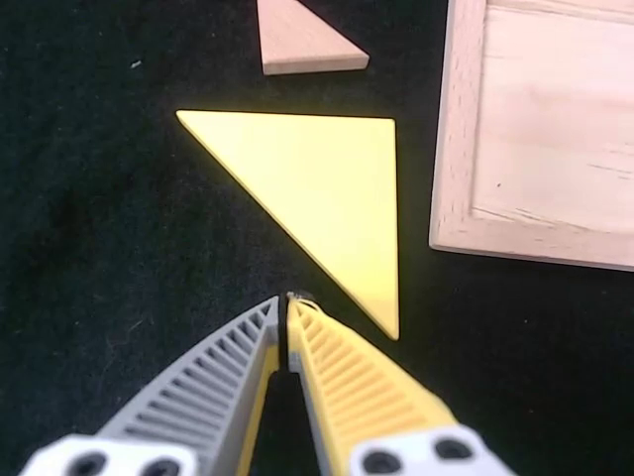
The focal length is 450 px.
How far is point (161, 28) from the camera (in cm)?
14.7
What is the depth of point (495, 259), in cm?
14.1
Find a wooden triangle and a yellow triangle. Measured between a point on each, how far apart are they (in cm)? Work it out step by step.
Wooden triangle: at (303, 41), depth ≈ 14.8 cm
Yellow triangle: at (326, 188), depth ≈ 14.2 cm
Offset across the image ≈ 5.0 cm
Depth offset = 14.8 - 14.2 = 0.6 cm
Straight-line distance = √(offset across the image² + depth offset²) = √(5.0² + 0.6²) = 5.0 cm
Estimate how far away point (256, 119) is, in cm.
14.4
